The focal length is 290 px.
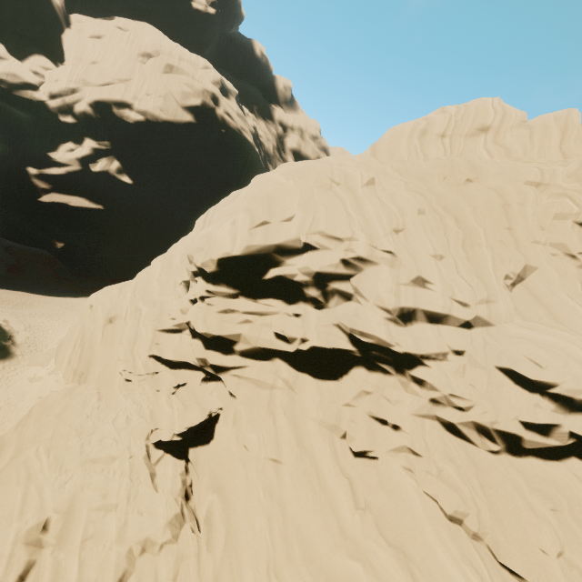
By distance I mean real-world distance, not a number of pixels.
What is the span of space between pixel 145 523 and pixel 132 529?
0.47 metres

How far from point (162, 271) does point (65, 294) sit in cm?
2725

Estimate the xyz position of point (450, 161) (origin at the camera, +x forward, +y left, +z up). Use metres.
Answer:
(20.09, -11.02, 8.95)

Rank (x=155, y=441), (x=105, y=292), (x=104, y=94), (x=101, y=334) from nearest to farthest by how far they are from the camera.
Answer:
(x=155, y=441) < (x=101, y=334) < (x=105, y=292) < (x=104, y=94)

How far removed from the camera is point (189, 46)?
6041 centimetres

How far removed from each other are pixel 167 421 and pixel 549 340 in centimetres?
1892

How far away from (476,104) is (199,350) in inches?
1110

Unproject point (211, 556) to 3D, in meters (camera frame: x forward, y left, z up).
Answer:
(11.70, 3.20, -10.65)

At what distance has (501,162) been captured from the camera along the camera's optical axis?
20828 mm

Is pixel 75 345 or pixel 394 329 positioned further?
pixel 75 345

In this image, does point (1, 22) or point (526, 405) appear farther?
point (1, 22)

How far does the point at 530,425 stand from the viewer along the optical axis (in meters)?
12.1

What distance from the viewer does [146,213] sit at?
49.0m

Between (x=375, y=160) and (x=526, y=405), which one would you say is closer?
(x=526, y=405)

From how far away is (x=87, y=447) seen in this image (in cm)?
1312

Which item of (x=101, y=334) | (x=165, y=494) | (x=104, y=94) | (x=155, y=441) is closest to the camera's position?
(x=165, y=494)

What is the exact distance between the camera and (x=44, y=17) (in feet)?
142

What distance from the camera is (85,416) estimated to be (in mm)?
14930

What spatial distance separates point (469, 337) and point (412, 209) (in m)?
7.27

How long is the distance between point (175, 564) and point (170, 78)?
189 feet

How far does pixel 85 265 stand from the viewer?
46406mm

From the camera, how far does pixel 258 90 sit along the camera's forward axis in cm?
7450

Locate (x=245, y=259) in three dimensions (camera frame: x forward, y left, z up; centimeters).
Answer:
(1580, 244, 170)
